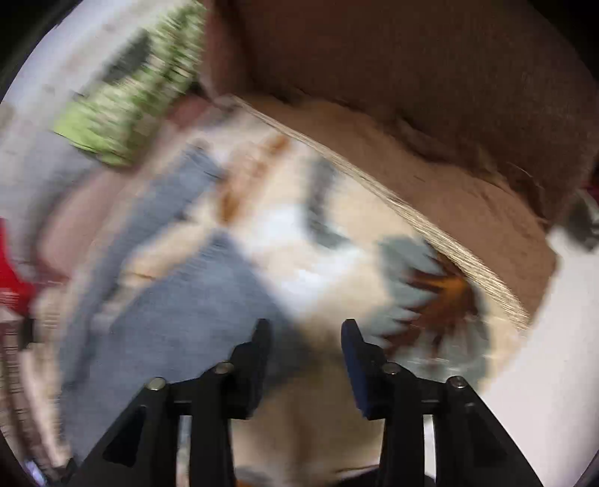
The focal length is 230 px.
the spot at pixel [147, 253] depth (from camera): 282mm
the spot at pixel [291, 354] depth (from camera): 168mm
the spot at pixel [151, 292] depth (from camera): 231mm
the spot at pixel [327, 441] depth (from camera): 132mm
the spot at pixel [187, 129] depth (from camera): 484mm
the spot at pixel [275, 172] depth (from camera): 264mm
